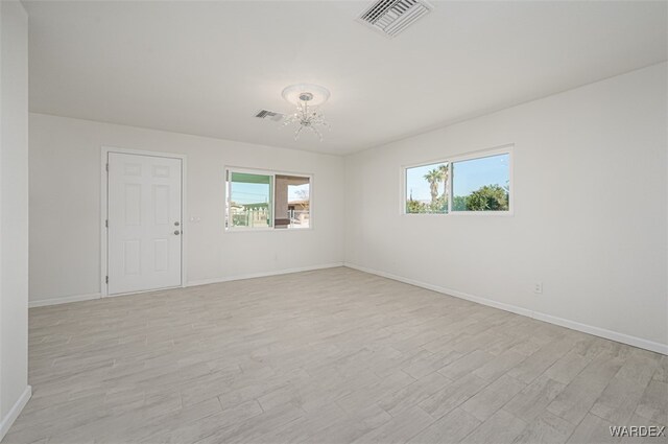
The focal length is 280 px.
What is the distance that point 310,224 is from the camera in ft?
20.5

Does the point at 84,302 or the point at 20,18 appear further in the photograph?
the point at 84,302

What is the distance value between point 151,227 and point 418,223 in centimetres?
434

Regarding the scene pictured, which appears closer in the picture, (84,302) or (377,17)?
(377,17)

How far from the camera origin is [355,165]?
629 centimetres

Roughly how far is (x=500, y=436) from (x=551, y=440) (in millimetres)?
269

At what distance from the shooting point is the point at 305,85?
9.65ft

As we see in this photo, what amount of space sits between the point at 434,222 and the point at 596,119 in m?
2.24

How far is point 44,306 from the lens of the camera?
3.75 metres

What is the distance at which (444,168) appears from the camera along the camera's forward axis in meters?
4.54

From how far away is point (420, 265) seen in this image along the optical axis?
15.8 feet

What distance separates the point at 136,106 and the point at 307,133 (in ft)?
7.77

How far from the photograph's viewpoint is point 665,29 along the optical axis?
2092 millimetres

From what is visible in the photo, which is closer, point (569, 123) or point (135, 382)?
point (135, 382)

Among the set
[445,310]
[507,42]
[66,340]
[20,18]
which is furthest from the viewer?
[445,310]

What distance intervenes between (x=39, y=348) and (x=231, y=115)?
316 cm

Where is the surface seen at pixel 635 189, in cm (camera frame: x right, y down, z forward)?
(282, -30, 266)

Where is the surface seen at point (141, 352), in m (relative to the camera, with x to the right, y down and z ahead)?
(-1.71, 1.16, 2.53)

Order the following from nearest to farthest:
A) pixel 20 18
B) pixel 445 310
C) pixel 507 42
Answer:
pixel 20 18
pixel 507 42
pixel 445 310

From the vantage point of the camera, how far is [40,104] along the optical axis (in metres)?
3.51

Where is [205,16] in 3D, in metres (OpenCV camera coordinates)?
(-0.89, -1.42, 1.96)

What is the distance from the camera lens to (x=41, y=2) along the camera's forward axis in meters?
1.84

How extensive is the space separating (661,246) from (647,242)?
0.28ft
